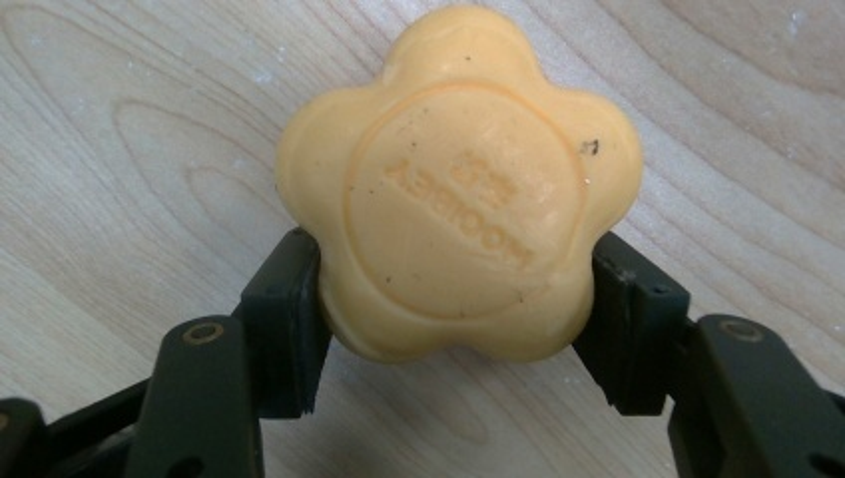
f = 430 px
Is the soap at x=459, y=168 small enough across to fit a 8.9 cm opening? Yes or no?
yes

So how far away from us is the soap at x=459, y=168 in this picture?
The depth of the soap at x=459, y=168 is 7 cm.

